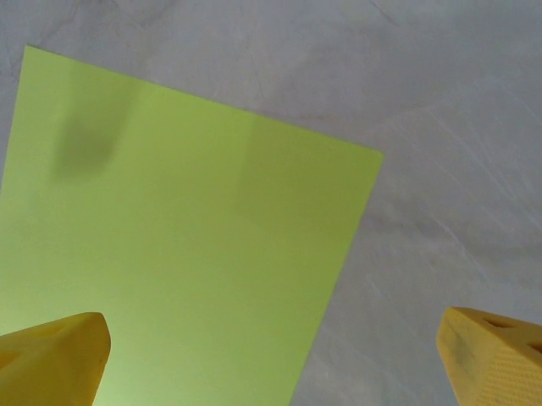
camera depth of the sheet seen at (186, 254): 6 in
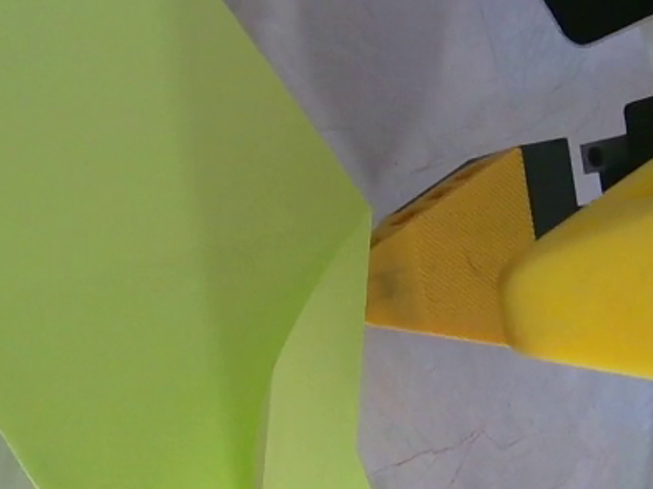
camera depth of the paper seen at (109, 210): 6 in
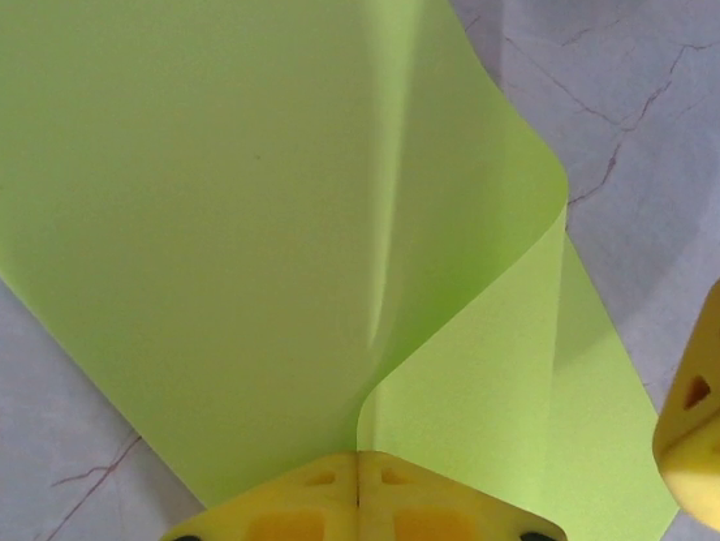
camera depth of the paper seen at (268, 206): 3 in
